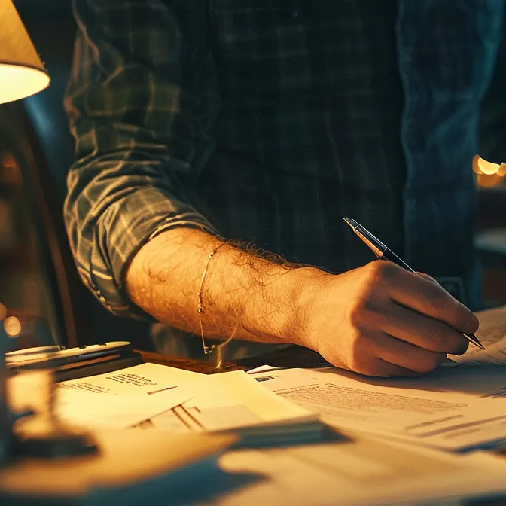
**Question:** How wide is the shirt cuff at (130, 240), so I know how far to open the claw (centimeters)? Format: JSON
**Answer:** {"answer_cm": 11}

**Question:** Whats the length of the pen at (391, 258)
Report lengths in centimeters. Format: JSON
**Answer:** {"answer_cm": 14}

